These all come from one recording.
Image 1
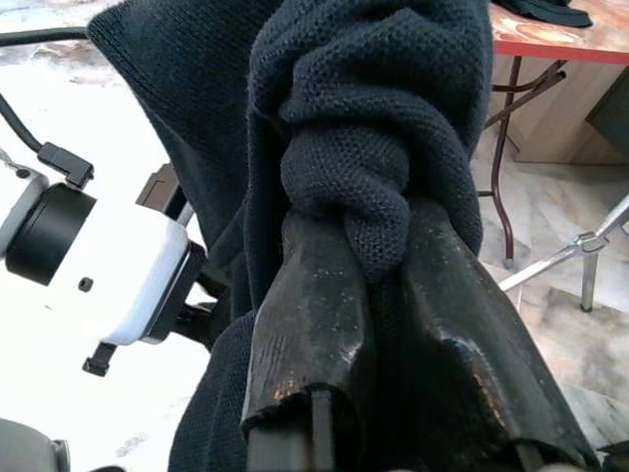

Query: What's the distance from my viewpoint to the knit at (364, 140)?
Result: 6.6 cm
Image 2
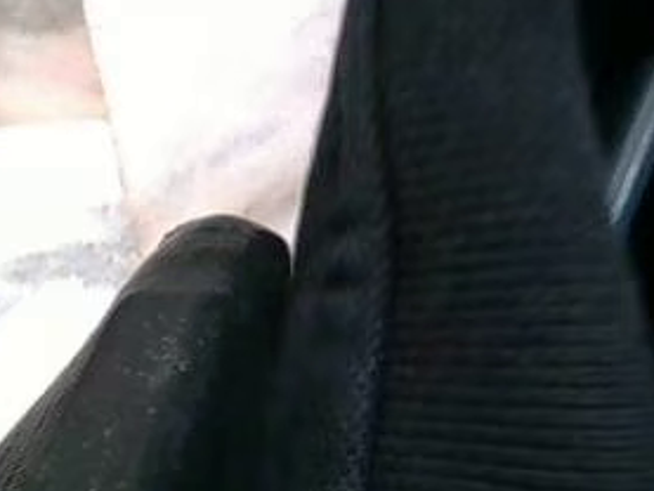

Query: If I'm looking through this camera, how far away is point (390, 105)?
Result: 7.6 cm
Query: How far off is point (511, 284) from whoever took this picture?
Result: 7.0 cm
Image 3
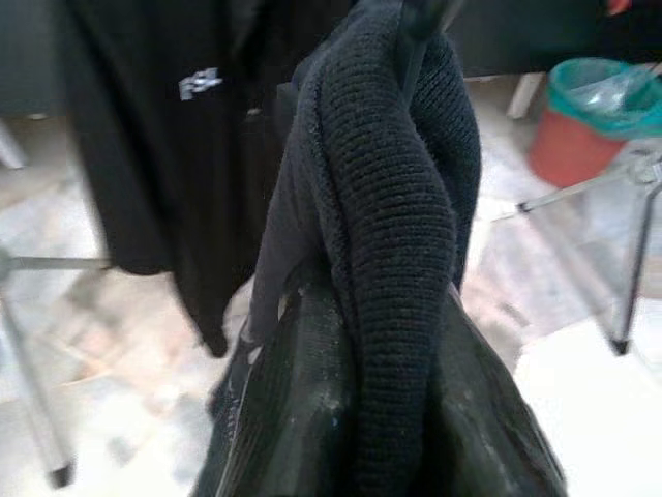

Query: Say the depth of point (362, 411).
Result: 5.5 cm
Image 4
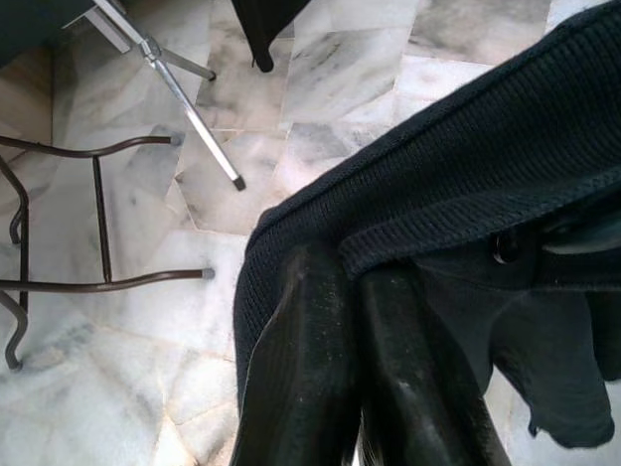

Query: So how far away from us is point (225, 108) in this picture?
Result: 112.2 cm
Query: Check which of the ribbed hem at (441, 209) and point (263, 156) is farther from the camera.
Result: point (263, 156)
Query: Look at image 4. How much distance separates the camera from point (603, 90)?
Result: 7.7 cm
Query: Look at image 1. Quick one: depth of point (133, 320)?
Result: 17.9 cm
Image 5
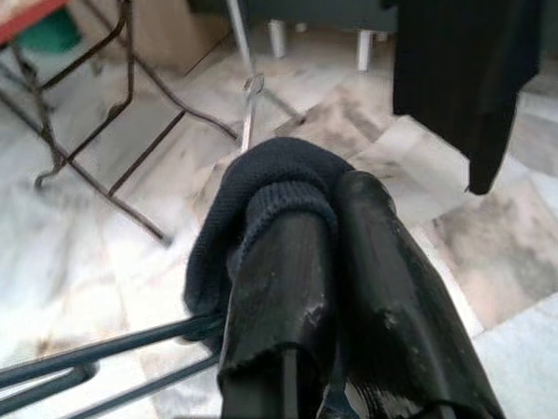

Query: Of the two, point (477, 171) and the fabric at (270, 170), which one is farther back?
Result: point (477, 171)
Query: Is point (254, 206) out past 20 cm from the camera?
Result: no
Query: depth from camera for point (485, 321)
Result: 83.6 cm
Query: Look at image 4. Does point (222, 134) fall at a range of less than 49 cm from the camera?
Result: no
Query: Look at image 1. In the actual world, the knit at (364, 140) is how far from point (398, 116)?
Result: 0.7 cm
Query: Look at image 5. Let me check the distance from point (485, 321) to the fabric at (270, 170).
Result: 92.2 cm
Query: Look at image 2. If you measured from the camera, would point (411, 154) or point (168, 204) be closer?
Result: point (411, 154)
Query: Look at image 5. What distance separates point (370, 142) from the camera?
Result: 122.3 cm
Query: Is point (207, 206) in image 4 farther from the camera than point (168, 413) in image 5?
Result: yes
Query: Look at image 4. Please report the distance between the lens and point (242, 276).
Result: 11.2 cm
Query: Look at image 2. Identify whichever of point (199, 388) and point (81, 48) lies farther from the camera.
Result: point (81, 48)
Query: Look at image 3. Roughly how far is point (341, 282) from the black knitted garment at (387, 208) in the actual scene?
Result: 1.4 cm
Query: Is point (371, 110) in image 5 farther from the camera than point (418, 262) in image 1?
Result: yes
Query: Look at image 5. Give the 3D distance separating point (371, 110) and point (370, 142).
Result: 17.0 cm
